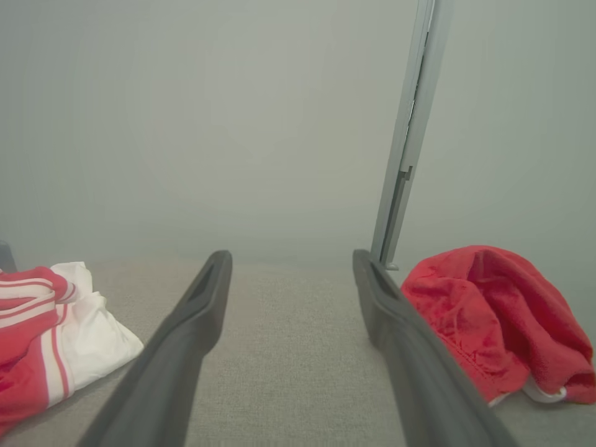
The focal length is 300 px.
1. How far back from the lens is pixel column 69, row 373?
227 millimeters
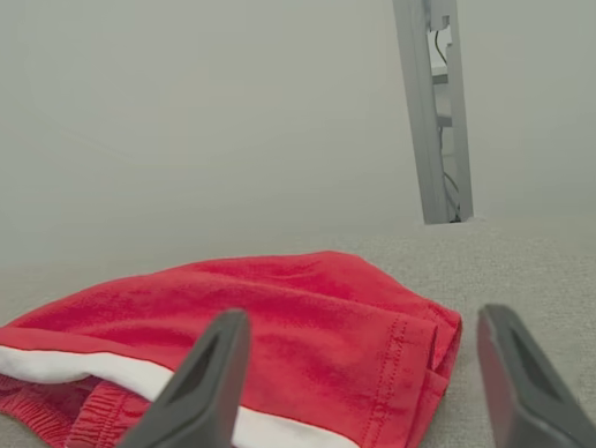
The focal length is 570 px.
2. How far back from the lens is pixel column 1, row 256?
1008 millimeters
